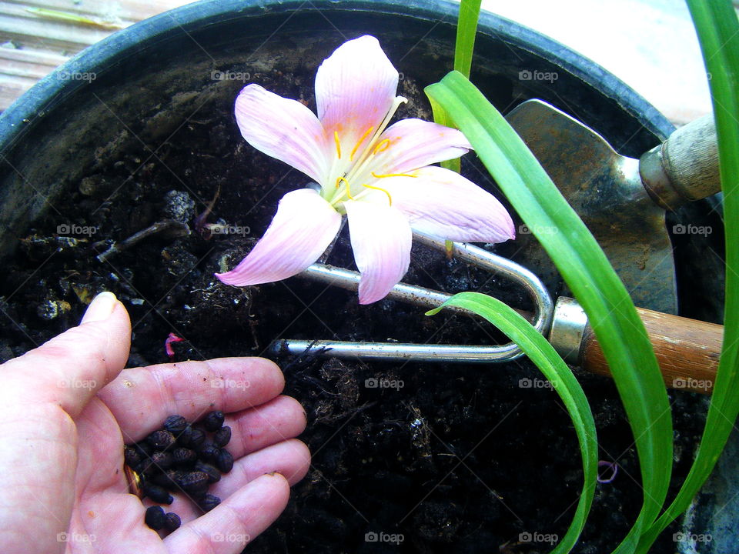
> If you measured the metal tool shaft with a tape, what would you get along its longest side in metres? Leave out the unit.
0.104
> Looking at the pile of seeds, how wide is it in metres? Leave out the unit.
0.034
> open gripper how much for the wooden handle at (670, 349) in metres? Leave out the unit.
0.024
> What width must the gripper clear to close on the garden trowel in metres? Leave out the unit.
0.088
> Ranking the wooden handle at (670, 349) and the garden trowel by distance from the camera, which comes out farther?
garden trowel
